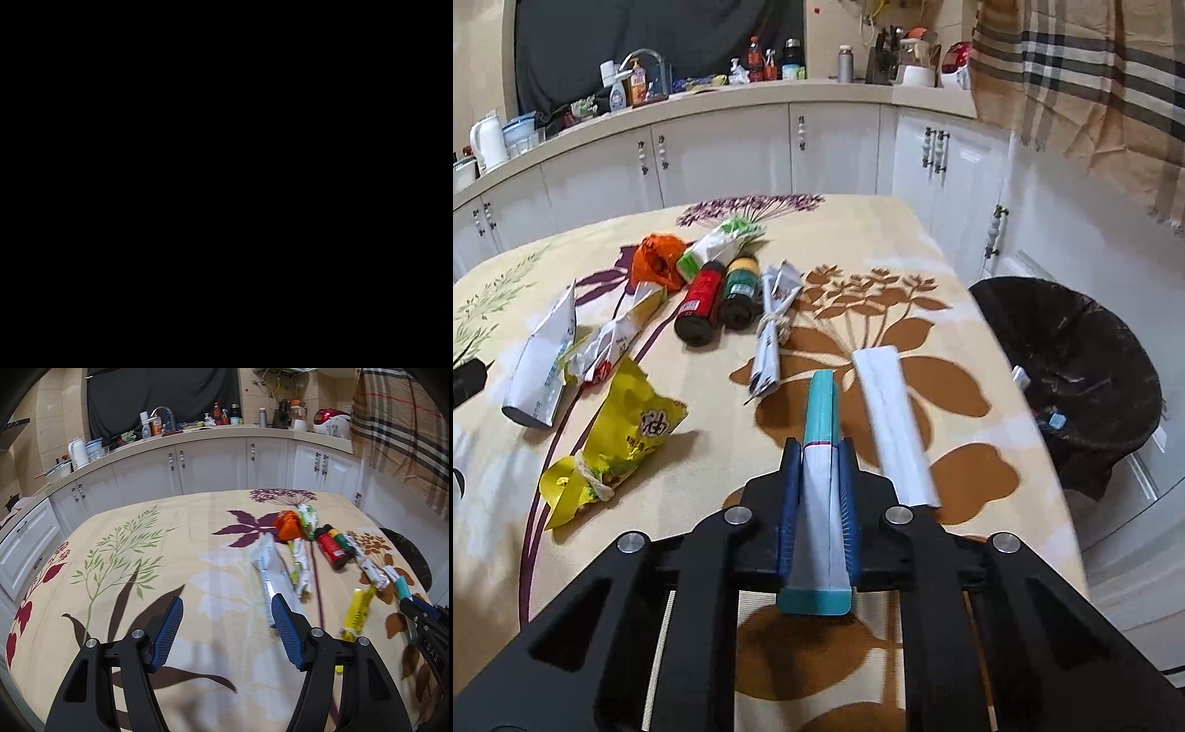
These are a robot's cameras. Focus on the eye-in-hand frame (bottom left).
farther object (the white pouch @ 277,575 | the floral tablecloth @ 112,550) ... The floral tablecloth.
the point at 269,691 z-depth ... 0.10 meters.
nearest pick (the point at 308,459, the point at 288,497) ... The point at 288,497.
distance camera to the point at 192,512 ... 0.33 meters.
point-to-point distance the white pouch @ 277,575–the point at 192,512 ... 0.23 meters.
